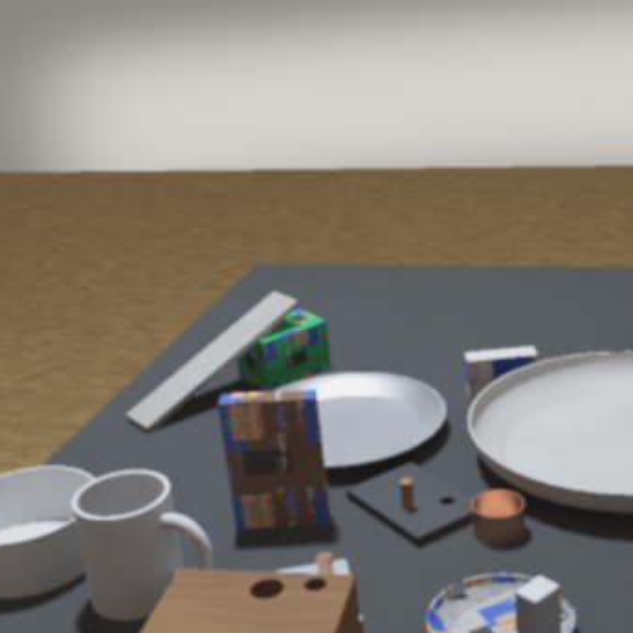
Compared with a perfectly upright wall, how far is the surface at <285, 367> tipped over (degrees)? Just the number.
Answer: 0
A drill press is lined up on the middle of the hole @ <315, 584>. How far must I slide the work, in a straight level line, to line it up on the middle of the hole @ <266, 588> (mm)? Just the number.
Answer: 29
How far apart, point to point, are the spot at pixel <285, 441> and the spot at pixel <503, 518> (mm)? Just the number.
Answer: 176
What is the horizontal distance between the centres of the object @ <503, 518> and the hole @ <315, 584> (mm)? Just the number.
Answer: 209
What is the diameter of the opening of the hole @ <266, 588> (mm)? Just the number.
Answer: 21
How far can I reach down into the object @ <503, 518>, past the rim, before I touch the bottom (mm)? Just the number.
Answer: 23
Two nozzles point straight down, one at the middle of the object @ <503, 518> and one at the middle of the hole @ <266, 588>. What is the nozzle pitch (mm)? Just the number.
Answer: 228
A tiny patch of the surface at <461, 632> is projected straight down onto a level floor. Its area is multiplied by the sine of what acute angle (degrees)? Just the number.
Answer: 89
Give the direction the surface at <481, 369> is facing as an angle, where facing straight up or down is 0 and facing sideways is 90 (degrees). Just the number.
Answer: 89
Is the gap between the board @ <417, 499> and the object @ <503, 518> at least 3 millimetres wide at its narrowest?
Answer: Yep.
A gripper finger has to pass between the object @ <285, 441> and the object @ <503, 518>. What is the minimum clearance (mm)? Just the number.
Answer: 115
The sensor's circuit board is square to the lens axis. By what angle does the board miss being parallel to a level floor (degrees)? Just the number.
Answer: 69
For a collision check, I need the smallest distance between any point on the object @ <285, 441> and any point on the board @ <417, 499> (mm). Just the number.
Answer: 23
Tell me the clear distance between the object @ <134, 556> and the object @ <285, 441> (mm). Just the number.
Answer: 64
